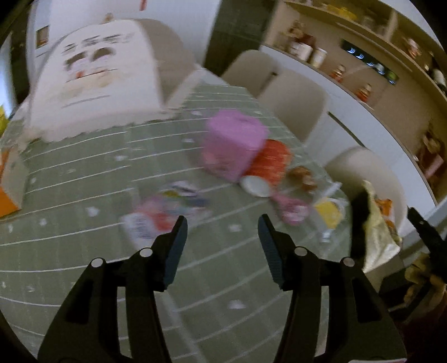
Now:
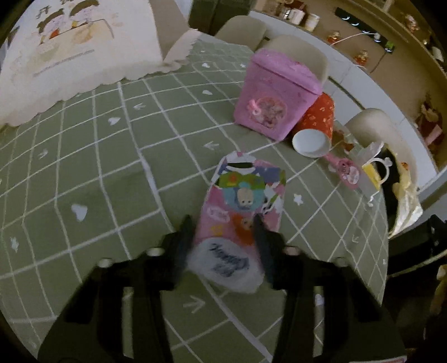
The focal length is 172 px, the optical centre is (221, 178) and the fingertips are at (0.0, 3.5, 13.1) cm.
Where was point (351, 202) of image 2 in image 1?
[298, 236]
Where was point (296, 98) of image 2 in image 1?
[236, 154]
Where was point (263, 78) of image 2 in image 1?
[211, 138]
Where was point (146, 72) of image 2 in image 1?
[148, 118]
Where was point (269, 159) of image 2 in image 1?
[217, 196]
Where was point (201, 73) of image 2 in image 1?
[190, 121]
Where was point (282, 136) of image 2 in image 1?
[234, 179]
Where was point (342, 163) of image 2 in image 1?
[288, 203]
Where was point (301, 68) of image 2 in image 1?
[244, 129]
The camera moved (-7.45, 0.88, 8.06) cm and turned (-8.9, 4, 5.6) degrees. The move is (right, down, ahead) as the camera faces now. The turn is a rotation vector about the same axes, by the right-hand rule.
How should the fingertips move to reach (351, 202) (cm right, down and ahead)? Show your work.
Match in image 1: (298, 236)
Lens distortion: too large to triangulate
Depth by eye ≈ 19.4 cm
Right of the camera ≈ 18.6 cm
Down from the camera ≈ 3.4 cm
From the fingertips = (right, down, depth) - fingertips = (18.6, 3.4, 19.4) - (0.0, 3.5, 13.1) = (18.6, -0.1, 6.3) cm
Between the fingers? no
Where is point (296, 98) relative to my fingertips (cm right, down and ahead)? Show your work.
Match in image 1: (236, 154)
Lens distortion: too large to triangulate
Depth by eye ≈ 14.8 cm
Right of the camera ≈ 7.5 cm
Down from the camera ≈ -8.0 cm
From the fingertips = (right, down, depth) - fingertips = (7.5, -8.0, 14.8) - (0.0, 3.5, 13.1) = (7.5, -11.5, 1.7) cm
Between the fingers? no
